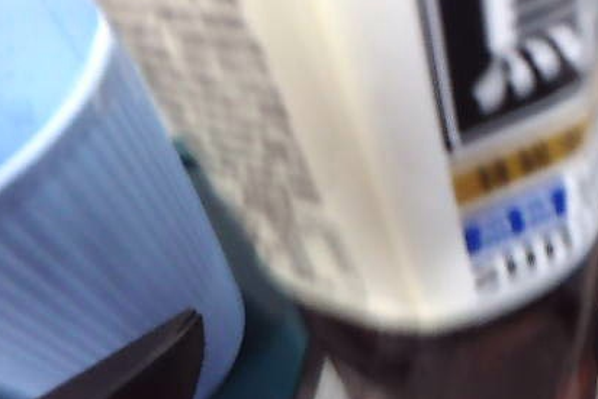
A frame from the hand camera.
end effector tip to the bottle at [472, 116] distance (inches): 2.4
